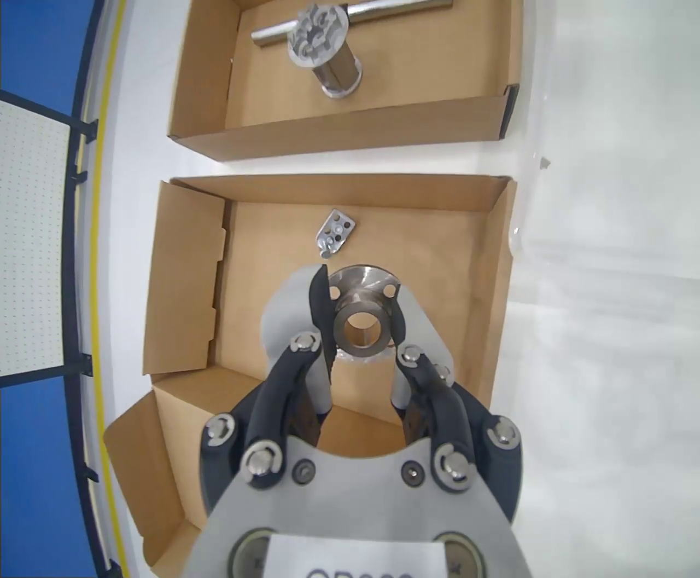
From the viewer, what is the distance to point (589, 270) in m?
0.188

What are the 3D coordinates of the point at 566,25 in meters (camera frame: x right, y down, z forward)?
(0.182, -0.218, 0.185)

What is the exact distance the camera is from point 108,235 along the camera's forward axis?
42.8 centimetres

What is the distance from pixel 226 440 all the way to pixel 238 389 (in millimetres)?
227

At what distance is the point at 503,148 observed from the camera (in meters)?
0.206

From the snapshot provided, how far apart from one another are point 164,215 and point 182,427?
0.713ft

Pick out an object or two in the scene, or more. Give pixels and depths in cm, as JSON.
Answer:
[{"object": "flanged bushing", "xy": [361, 281], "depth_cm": 13.5}]

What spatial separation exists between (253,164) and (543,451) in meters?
0.396

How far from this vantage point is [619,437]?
0.182m

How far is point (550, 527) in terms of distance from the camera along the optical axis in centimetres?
19.9

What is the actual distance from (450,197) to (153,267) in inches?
11.26

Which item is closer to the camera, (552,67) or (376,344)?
(376,344)

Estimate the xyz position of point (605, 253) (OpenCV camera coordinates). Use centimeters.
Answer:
(19.5, -2.8, 18.4)

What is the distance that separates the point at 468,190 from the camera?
0.180 metres

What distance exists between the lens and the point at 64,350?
556 millimetres

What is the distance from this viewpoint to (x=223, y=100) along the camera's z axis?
0.305 metres

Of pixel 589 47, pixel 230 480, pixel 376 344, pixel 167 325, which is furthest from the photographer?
pixel 167 325

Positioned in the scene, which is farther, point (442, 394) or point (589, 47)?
point (589, 47)
